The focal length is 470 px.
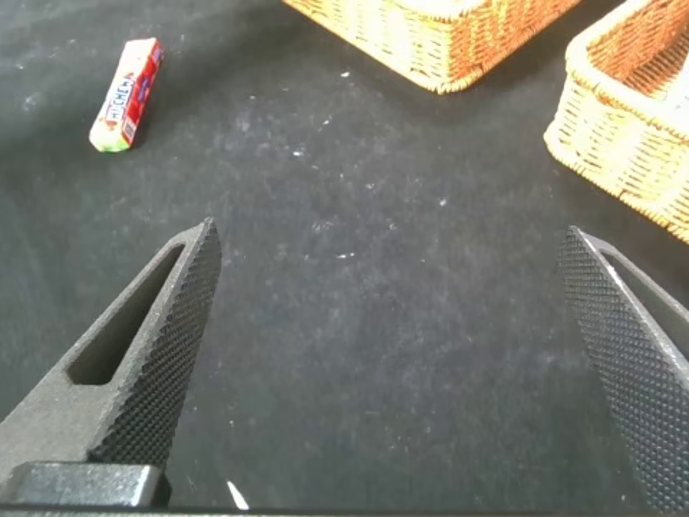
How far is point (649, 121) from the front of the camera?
0.235 metres

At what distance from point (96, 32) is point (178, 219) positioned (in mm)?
297

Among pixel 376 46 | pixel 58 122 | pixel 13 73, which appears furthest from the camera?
pixel 13 73

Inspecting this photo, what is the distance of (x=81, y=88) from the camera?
44.2 cm

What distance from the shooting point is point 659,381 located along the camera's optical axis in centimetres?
8.2

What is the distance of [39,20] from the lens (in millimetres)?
525

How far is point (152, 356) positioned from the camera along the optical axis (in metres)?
0.088

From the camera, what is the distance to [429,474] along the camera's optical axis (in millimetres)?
221

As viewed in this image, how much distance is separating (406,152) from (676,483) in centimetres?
28.1

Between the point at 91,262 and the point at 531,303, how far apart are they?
29.1 cm

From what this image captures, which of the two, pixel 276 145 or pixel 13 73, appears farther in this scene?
pixel 13 73

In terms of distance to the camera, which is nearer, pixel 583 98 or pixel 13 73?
pixel 583 98

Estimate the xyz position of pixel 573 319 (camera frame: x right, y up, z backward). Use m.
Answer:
(0.125, -0.033, -0.250)

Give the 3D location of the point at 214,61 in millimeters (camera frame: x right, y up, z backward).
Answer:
(-119, 181, -431)

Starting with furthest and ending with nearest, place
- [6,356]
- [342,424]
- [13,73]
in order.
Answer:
[13,73] > [6,356] > [342,424]

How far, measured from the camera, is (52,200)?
0.367 metres

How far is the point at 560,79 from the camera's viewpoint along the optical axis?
0.348 m

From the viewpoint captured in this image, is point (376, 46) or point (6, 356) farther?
point (376, 46)

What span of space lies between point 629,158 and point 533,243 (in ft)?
0.232

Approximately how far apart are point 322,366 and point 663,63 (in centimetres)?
32.1

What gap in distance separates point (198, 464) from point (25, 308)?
17.4cm

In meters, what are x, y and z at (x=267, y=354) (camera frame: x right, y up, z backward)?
(-0.044, -0.055, -0.270)

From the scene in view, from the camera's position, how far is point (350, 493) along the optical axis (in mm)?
223
